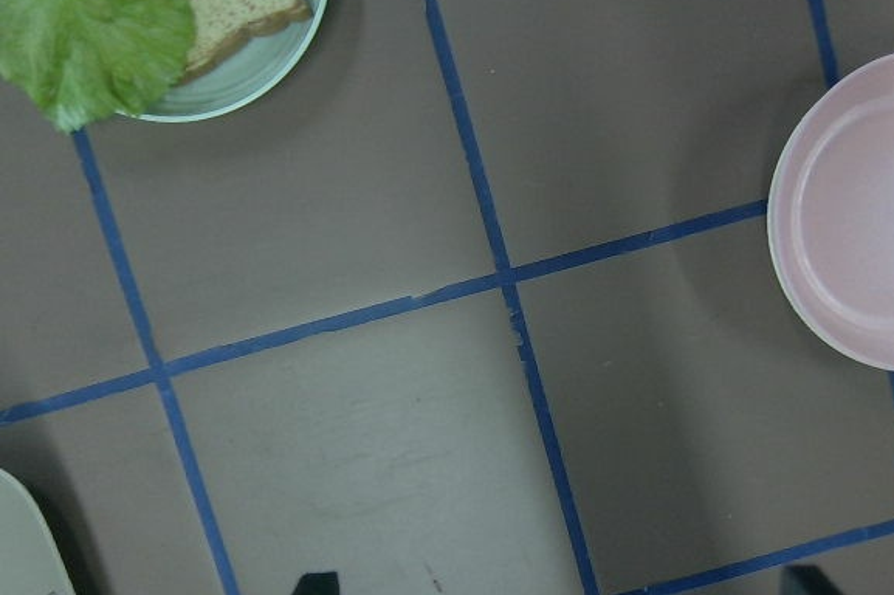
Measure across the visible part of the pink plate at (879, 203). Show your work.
Physical size ~ 19.3 cm
Edge pixels: (880, 59), (880, 366)
Apparent size = 366 - 59 = 307 px
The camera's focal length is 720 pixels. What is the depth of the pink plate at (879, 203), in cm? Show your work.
Distance from the camera = focal length * physical size / apparent size = 720 * 19.3 / 307 = 45.3 cm
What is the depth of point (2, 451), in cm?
48.4
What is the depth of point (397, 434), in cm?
48.6
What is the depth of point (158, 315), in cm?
47.5
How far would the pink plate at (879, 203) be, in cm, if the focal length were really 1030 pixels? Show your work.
Distance from the camera = focal length * physical size / apparent size = 1030 * 19.3 / 307 = 64.8 cm
